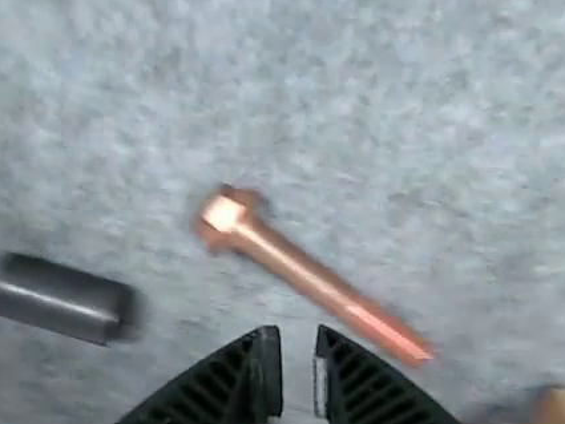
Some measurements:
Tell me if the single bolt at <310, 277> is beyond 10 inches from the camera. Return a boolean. False
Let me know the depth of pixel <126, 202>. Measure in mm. About 160 millimeters.
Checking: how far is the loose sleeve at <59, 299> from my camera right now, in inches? About 6.2 inches.
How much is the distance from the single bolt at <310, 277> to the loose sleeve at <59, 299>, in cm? About 6.5 centimeters.
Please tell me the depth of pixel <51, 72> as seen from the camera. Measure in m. About 0.148 meters.
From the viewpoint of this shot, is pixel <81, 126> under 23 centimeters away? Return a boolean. True
